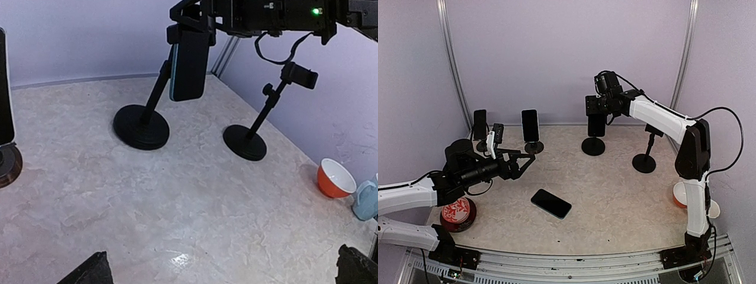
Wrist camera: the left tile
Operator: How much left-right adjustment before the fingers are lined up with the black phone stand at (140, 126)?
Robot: It's 0.153 meters to the left.
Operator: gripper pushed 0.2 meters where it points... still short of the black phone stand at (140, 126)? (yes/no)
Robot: Yes
